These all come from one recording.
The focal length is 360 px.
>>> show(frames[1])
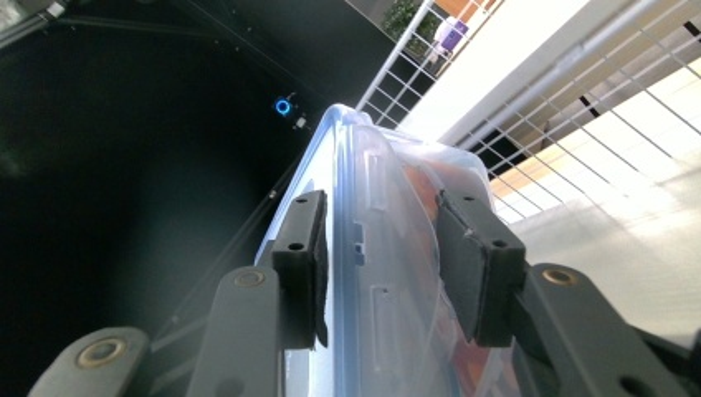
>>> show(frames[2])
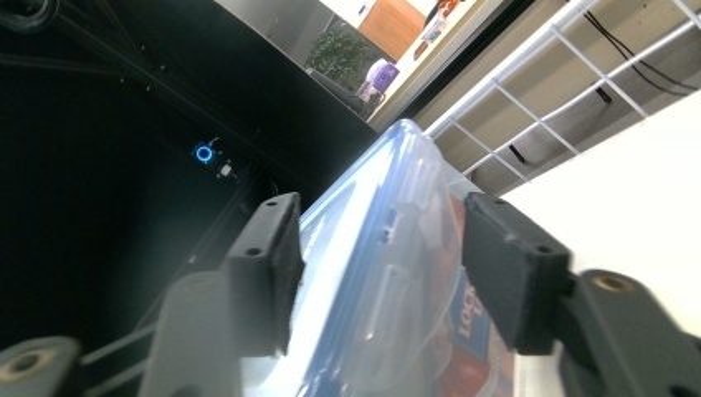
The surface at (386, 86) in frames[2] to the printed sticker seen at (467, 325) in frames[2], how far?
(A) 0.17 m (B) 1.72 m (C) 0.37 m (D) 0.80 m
(B)
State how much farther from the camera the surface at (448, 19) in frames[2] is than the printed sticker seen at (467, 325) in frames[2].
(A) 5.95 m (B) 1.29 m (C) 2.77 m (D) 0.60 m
(B)
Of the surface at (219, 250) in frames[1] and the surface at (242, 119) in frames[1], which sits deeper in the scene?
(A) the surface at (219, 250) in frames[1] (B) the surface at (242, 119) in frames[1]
(B)
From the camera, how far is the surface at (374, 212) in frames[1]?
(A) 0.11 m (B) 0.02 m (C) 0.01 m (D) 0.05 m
(A)
